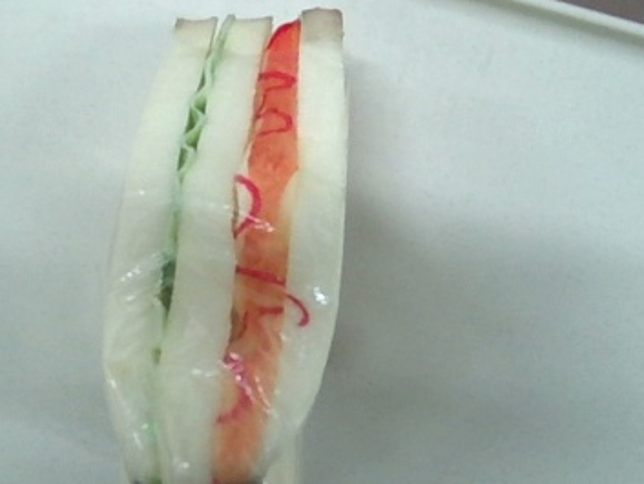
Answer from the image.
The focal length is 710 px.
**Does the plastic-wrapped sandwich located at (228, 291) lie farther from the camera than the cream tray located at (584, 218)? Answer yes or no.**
no

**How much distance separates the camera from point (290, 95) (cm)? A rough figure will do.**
15 cm

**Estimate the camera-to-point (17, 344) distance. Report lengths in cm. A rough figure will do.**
25 cm

